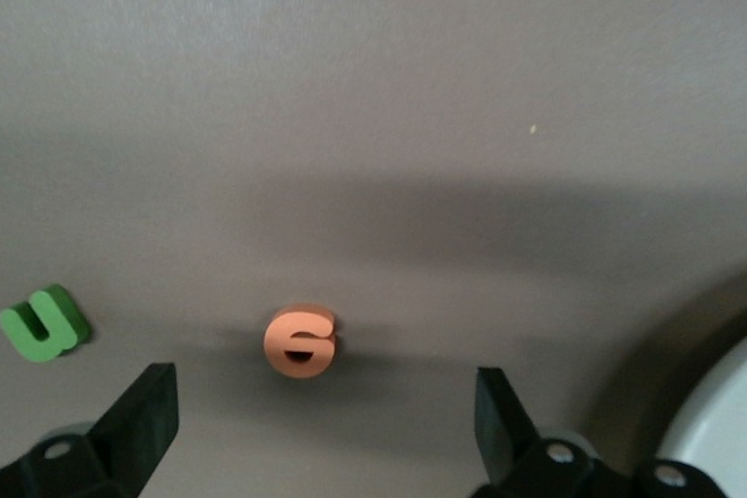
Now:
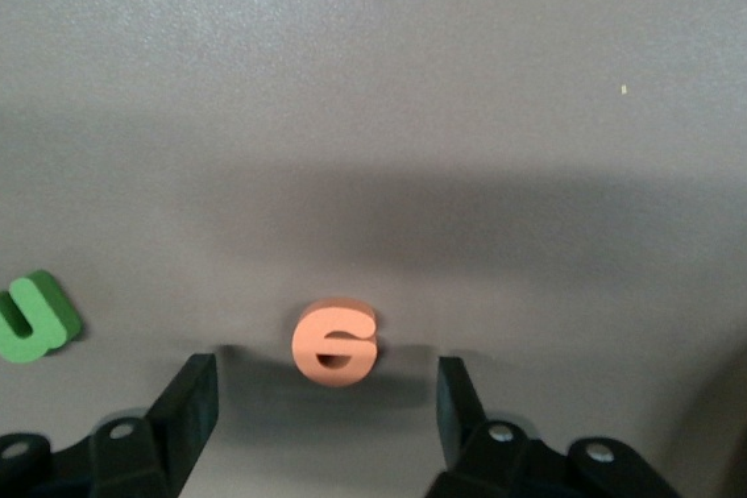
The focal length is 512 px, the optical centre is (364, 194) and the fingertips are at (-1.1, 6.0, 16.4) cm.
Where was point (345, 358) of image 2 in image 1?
[308, 354]
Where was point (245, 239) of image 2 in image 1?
[228, 252]
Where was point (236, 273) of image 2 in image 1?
[219, 282]
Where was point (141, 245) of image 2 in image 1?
[140, 261]
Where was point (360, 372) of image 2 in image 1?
[321, 365]
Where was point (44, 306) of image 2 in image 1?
[58, 314]
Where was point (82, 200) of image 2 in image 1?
[89, 223]
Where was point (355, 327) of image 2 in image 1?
[315, 328]
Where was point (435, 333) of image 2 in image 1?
[387, 329]
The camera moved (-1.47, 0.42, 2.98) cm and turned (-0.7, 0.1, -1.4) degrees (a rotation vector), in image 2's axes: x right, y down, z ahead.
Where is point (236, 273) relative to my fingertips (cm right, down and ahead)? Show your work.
Same point in image 1: (219, 282)
Lens distortion: small
Corrected for the turn = (219, 282) rotated by (0.7, -0.1, 1.4) degrees = (216, 272)
Shift in x = 216 - 236 = -20 px
Pixels from centre = 216 - 364 = -148 px
Depth = (focal length · move right - pixels from centre · move ahead) / shift = (512 · (-1.47) - (-148) · 2.98) / (-20) = (-752.64 - (-441.04)) / (-20) = -311.6 / (-20) = 15.6 cm
Right of the camera = (x - centre x) · depth / focal length = (236 - 364) · 15.6 / 512 = -3.9 cm
Down from the camera = (y - centre y) · depth / focal length = (273 - 194) · 15.6 / 512 = 2.4 cm
From the fingertips = (right, down, depth) - fingertips = (-3.9, 2.4, 15.6) - (-1.1, 6.0, 16.4) = (-2.8, -3.6, -0.8) cm
Between the fingers? no
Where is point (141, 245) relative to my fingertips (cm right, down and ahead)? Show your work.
Same point in image 1: (140, 261)
Lens distortion: small
Corrected for the turn = (140, 261) rotated by (0.7, -0.1, 1.4) degrees = (138, 249)
Shift in y = 249 - 245 = 4 px, too small to triangulate
Depth by eye ≈ 15.4 cm
Right of the camera = (x - centre x) · depth / focal length = (141 - 364) · 15.4 / 512 = -6.7 cm
Down from the camera = (y - centre y) · depth / focal length = (245 - 194) · 15.4 / 512 = 1.5 cm
From the fingertips = (right, down, depth) - fingertips = (-6.7, 1.5, 15.4) - (-1.1, 6.0, 16.4) = (-5.6, -4.5, -1.0) cm
Between the fingers? no
